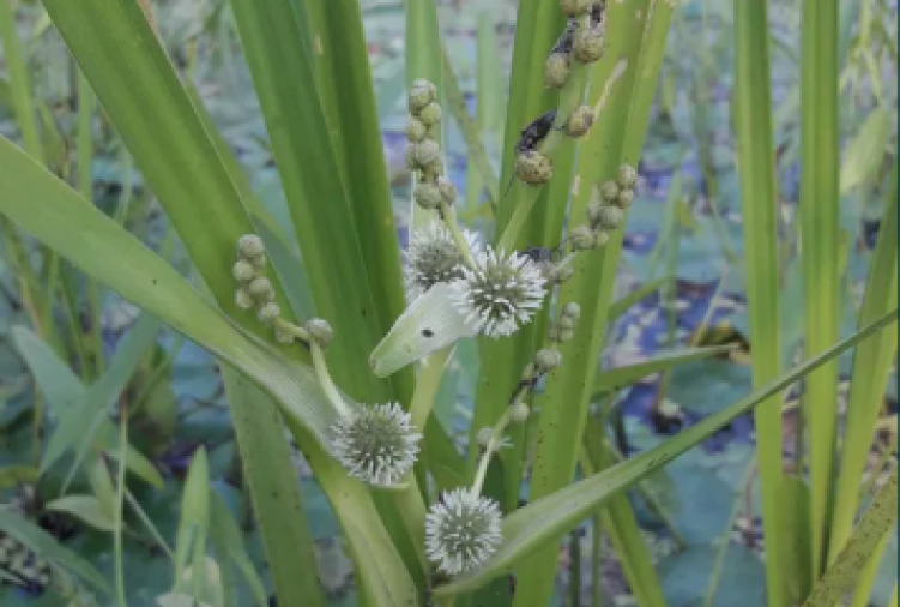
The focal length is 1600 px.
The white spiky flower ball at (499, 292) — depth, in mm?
It's roughly 326 millimetres from the lens.
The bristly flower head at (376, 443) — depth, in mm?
It's roughly 341 millimetres from the lens.
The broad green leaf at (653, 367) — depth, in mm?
It's roughly 501 millimetres from the lens.
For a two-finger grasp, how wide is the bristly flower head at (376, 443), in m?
Roughly 0.019 metres.
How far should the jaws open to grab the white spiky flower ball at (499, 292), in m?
I'd say 0.018 metres.
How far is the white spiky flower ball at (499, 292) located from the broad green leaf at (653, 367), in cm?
Looks like 18.4 centimetres.
